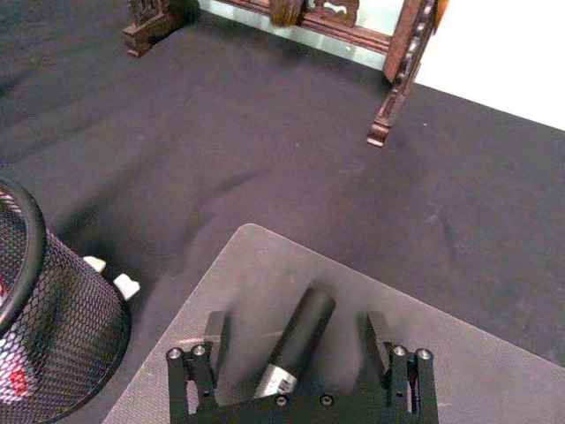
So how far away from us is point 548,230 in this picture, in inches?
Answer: approx. 9.4in
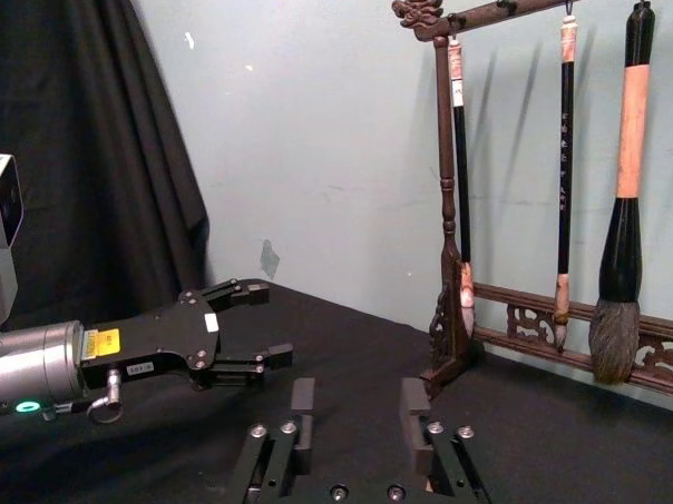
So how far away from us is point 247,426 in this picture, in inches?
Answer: approx. 16.5in
